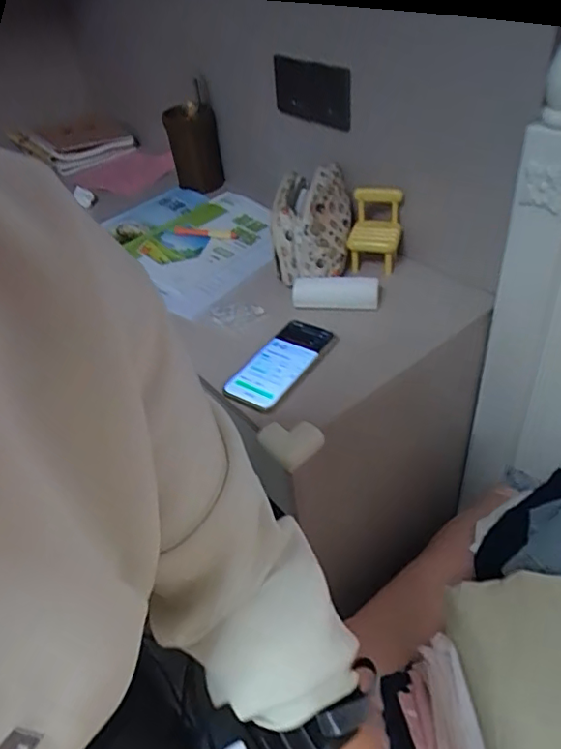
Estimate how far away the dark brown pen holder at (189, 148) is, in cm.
114.7
